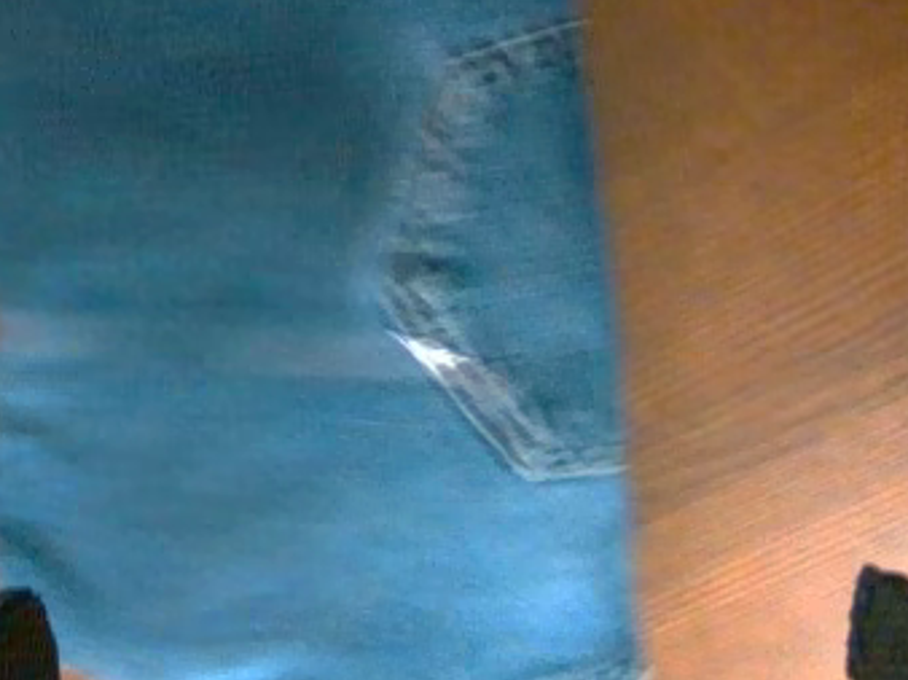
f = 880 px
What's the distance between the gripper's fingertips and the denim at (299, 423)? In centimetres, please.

17.5

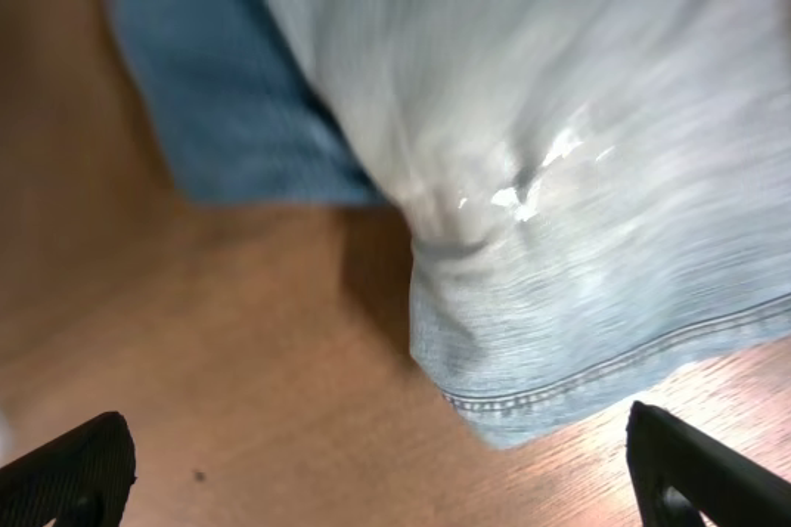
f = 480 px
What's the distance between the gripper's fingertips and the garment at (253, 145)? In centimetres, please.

14.6

